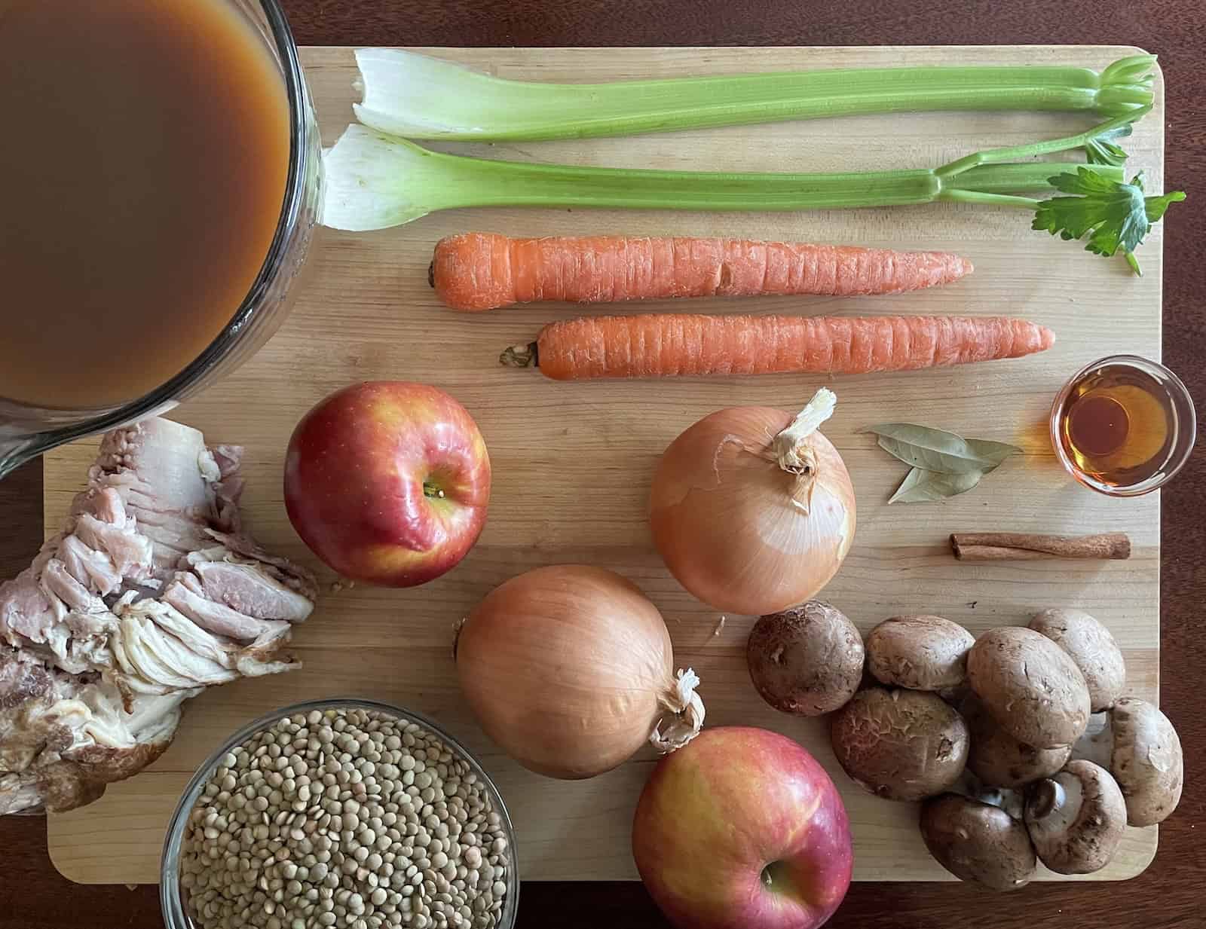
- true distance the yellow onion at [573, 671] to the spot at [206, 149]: 22.1 cm
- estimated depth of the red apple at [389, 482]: 49.7 cm
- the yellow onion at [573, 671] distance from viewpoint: 49.9 cm
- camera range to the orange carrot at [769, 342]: 56.3 cm
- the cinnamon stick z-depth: 56.0 cm
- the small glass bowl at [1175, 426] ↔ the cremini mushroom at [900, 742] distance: 17.2 cm
